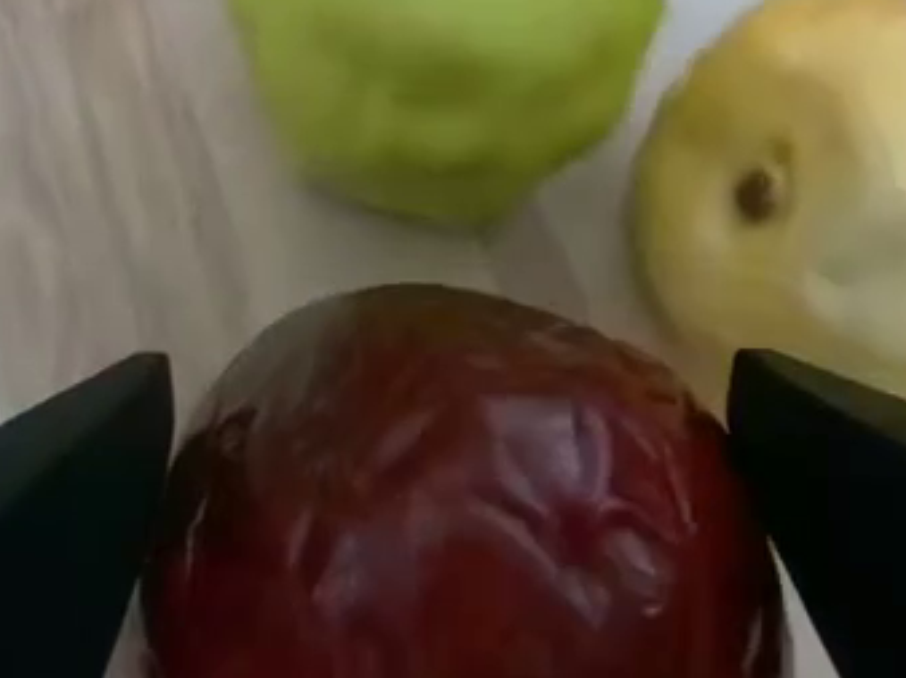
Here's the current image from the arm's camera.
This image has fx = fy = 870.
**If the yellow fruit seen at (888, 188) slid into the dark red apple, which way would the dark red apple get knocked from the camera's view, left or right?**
left

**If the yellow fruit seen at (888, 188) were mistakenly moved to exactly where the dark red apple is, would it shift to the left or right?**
left

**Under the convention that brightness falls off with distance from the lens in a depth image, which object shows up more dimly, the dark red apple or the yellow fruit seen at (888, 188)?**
the yellow fruit

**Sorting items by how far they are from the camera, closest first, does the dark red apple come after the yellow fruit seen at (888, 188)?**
no

